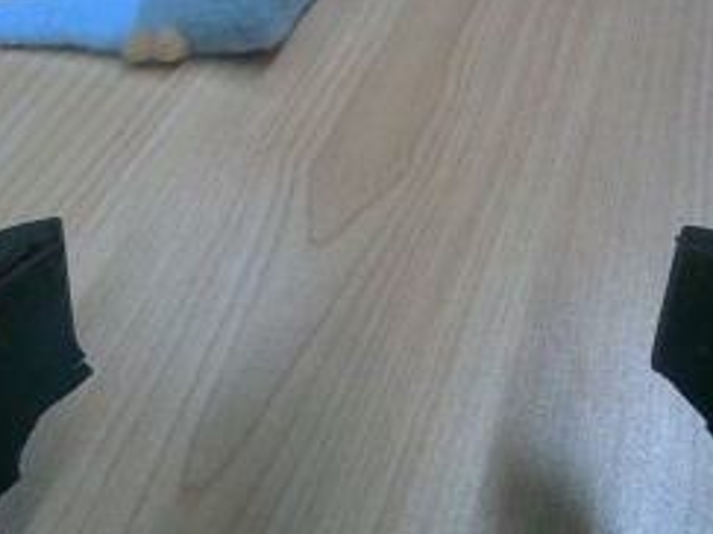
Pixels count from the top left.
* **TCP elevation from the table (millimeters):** 23
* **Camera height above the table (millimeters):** 117
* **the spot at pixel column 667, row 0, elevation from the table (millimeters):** 0
